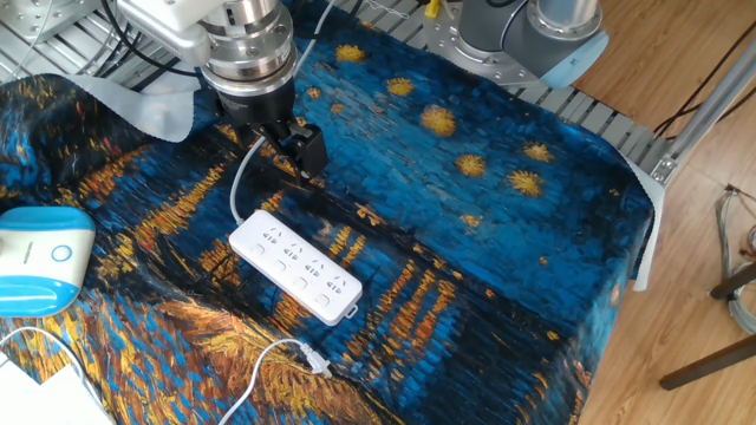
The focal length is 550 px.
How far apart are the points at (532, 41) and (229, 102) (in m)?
0.549
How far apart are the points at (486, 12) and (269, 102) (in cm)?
55.0
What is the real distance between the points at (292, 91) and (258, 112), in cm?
4.2
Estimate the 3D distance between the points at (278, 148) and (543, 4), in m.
0.487
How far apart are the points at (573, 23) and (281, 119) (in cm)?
50.3
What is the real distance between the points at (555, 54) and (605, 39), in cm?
8.0
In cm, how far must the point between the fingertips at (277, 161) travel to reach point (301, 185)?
5.0
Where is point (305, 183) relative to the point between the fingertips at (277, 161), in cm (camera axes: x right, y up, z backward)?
3.7, -2.8, 2.8
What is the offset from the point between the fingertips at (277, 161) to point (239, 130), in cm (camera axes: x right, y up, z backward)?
-4.0, 3.4, 1.8
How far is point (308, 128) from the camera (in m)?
0.542
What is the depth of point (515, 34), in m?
0.897
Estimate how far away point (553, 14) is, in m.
0.806
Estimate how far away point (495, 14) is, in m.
0.911
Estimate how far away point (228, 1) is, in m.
0.417
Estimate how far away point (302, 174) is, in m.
0.604
